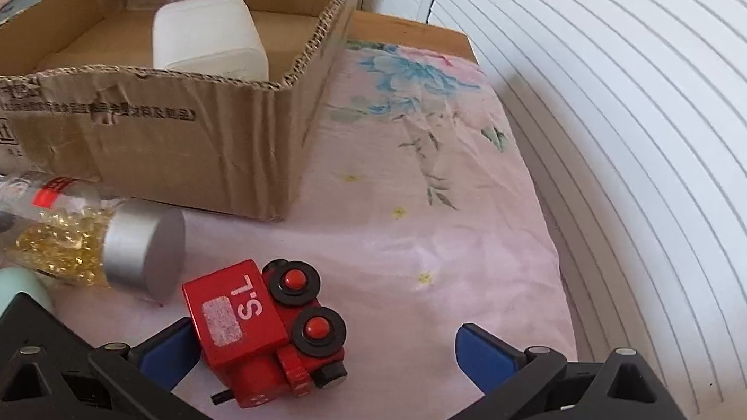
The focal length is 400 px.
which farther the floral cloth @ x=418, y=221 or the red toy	the floral cloth
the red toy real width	47 millimeters
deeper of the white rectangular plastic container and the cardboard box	the white rectangular plastic container
